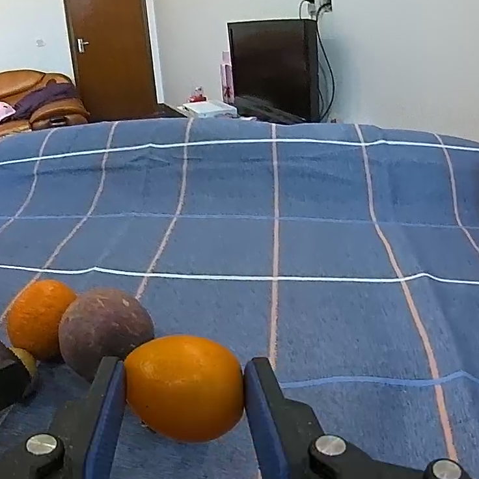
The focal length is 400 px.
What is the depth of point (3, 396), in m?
0.139
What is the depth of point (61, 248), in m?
0.327
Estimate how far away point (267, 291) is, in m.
0.254
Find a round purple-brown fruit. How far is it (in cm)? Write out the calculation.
Location: (106, 323)
Edges: (62, 355), (138, 301)
Apparent span = √((138 − 62)² + (355 − 301)²) = 93 px
Physical span ≈ 4.4 cm
Distance from the camera = focal length × physical span / apparent span = 400 × 4.4 / 93 = 18.9 cm
